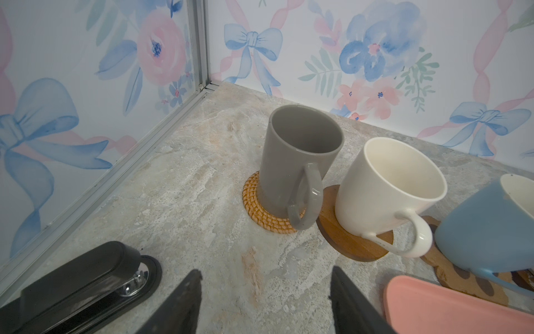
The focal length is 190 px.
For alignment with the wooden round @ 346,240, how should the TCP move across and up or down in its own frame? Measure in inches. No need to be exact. right by 4 in, then down by 4 in
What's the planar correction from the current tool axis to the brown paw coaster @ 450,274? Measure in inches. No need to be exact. right by 9 in, then down by 5 in
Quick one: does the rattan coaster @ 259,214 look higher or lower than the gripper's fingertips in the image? higher
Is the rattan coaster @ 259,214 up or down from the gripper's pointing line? down
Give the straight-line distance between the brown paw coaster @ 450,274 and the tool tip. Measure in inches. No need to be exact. 11 in
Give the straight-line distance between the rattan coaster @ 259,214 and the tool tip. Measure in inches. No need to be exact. 6 in
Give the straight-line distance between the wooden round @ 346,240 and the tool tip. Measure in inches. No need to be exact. 7 in
